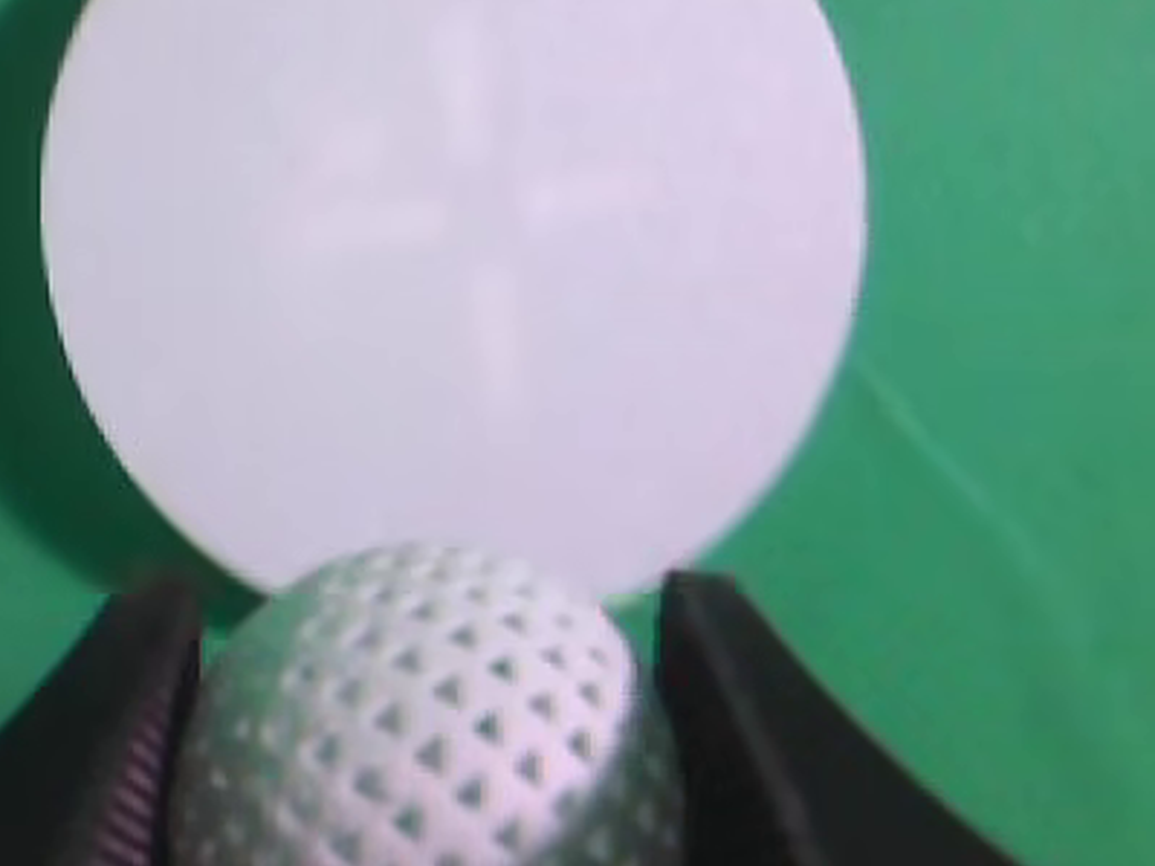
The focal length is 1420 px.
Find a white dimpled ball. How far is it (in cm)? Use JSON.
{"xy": [426, 800], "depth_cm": 9.0}
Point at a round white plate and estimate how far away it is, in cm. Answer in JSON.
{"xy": [455, 160], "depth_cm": 20.2}
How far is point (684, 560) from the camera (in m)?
0.209
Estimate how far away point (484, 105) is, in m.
0.203
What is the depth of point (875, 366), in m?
0.214
